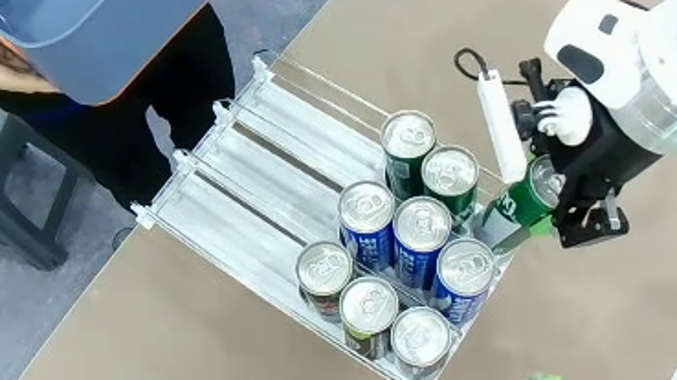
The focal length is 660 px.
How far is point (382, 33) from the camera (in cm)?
81.9
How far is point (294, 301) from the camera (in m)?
0.693
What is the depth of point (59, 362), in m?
0.683
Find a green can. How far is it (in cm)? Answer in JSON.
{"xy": [448, 169], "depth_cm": 59.2}
